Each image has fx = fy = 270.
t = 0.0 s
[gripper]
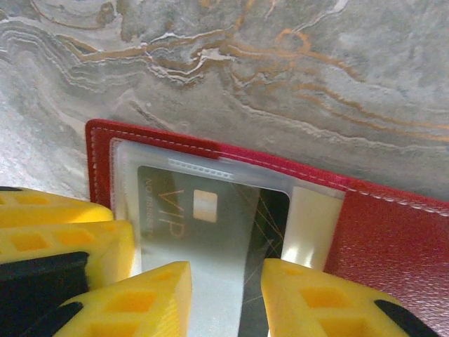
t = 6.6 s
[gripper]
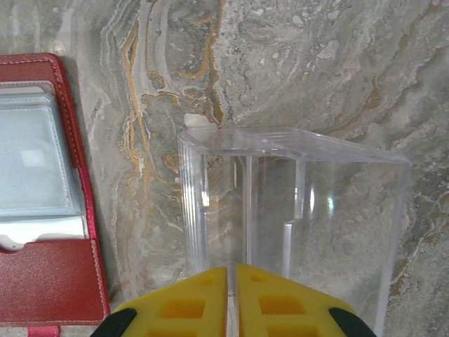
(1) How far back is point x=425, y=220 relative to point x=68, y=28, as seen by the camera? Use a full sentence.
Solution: Point x=425, y=220 is farther from the camera than point x=68, y=28 by 2.5 cm.
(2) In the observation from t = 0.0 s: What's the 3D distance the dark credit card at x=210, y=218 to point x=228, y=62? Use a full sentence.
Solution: The estimated distance from point x=228, y=62 to the dark credit card at x=210, y=218 is 5.3 cm.
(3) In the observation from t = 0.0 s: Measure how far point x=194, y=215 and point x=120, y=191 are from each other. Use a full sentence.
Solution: The distance of point x=194, y=215 from point x=120, y=191 is about 3.6 cm.
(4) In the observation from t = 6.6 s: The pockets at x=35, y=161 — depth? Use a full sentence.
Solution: The pockets at x=35, y=161 lie at roughly 14.0 cm from the camera.
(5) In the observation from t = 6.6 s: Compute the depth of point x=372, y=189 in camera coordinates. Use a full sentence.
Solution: The estimated depth of point x=372, y=189 from the camera is 15.1 cm.
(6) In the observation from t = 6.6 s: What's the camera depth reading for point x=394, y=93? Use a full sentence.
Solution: Judging by eye, point x=394, y=93 is 13.7 cm from the camera.
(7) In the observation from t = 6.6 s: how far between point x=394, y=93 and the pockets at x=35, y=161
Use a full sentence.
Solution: The distance from point x=394, y=93 to the pockets at x=35, y=161 is 18.6 cm.
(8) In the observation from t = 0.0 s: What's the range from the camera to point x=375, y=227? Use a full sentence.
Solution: The picture puts point x=375, y=227 at a depth of 7.9 cm.
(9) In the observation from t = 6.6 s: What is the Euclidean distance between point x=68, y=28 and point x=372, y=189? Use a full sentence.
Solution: The vector from point x=68, y=28 to point x=372, y=189 has a length of 17.8 cm.
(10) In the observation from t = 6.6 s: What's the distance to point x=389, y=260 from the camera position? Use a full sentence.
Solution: Looking through the camera, point x=389, y=260 is about 16.4 cm away.
